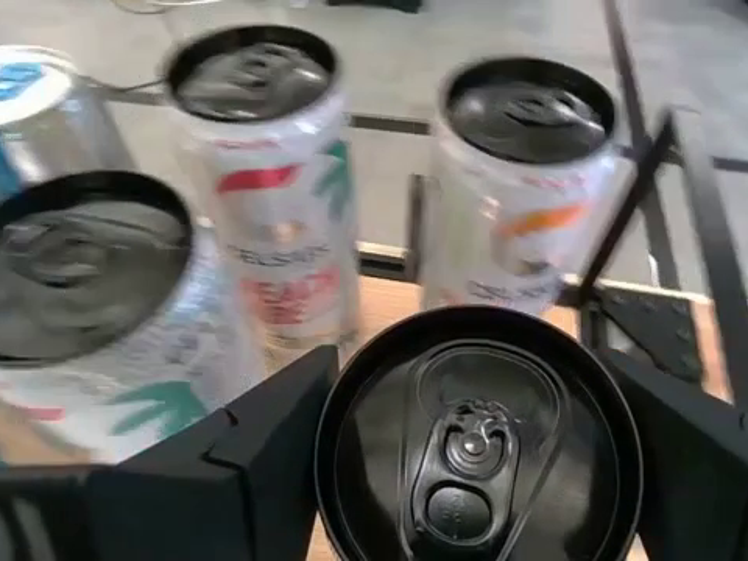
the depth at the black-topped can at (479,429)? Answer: 3.4 inches
